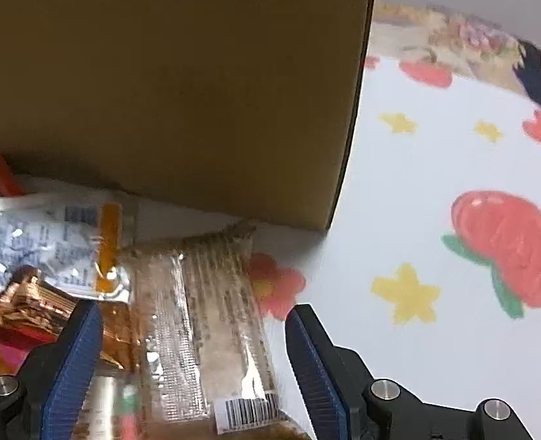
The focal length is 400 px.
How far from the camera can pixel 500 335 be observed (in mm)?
158

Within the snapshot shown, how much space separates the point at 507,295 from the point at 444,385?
6.0 cm

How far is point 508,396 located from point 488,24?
83.90 inches

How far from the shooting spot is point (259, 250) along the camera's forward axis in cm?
18.4

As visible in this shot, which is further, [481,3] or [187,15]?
[481,3]

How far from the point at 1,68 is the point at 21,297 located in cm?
10.3

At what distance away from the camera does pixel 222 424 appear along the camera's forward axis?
115 millimetres

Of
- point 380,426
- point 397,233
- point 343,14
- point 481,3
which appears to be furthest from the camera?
point 481,3

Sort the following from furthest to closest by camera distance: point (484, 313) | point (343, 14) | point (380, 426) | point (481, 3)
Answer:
1. point (481, 3)
2. point (484, 313)
3. point (343, 14)
4. point (380, 426)

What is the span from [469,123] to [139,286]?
239 millimetres

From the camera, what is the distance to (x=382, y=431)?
0.239ft

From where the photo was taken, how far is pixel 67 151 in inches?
7.12

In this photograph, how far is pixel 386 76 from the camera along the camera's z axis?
0.930 ft

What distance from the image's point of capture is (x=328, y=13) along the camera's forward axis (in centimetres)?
10.5

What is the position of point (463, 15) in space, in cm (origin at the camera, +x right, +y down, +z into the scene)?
(103.5, -99.9, 167.9)

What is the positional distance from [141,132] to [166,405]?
109 millimetres

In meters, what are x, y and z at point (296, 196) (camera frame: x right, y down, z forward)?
(0.011, -0.010, 0.174)

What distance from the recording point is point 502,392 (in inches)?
5.57

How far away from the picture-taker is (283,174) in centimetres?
16.4

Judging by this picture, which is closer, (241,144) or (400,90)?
(241,144)

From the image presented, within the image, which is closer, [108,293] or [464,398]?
[464,398]

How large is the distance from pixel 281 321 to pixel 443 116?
18.7 cm

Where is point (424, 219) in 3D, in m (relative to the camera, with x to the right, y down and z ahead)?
(0.081, 0.000, 0.200)
